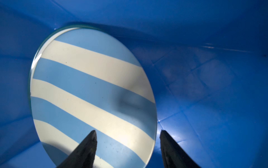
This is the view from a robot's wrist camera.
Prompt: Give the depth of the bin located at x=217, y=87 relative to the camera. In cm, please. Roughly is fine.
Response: 12

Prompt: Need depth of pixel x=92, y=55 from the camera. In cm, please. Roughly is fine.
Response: 12

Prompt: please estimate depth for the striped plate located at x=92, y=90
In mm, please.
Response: 123

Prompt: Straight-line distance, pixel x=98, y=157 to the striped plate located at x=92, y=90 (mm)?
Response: 87

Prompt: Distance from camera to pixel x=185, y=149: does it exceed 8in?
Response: No.

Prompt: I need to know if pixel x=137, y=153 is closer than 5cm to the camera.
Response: No.

